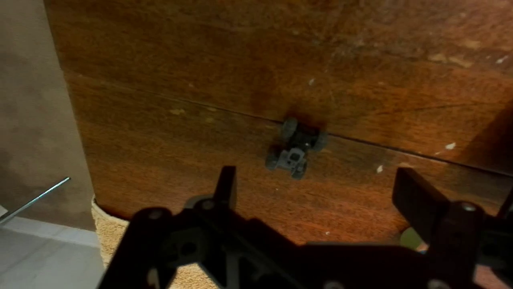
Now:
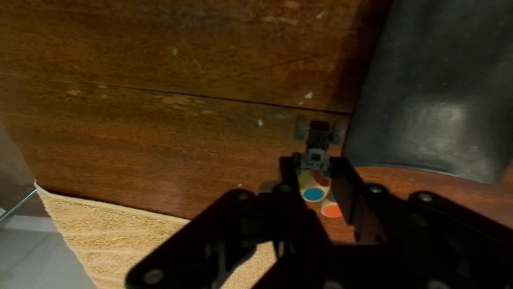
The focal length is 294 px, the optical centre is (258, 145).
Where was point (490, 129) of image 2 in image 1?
out of view
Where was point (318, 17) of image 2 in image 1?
[498, 61]
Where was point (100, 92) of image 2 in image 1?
[207, 115]
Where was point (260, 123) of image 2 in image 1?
[379, 170]
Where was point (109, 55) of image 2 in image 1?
[233, 77]
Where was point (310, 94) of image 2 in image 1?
[453, 145]
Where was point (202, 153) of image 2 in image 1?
[297, 193]
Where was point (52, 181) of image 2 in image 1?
[114, 202]
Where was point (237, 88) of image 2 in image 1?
[368, 128]
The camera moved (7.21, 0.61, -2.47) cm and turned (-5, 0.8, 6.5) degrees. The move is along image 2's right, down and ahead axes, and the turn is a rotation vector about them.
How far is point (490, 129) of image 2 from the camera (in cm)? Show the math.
Same point in image 1: out of view, so can't triangulate
Estimated depth ≈ 16.5 cm
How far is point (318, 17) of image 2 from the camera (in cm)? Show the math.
Same point in image 1: (498, 61)
Lens distortion: small
Without the rotation = (498, 61) rotated by (5, -0.8, -6.5) degrees = (486, 6)
Parallax in x = 486 - 318 = 168 px
Pixels from centre = 486 - 258 = 228 px
Depth = (focal length × move right - pixels from centre × move ahead) / parallax = (294 × 7.21 - 228 × (-2.47)) / 168 = (2119.74 - (-563.16)) / 168 = 2682.9 / 168 = 16.0 cm
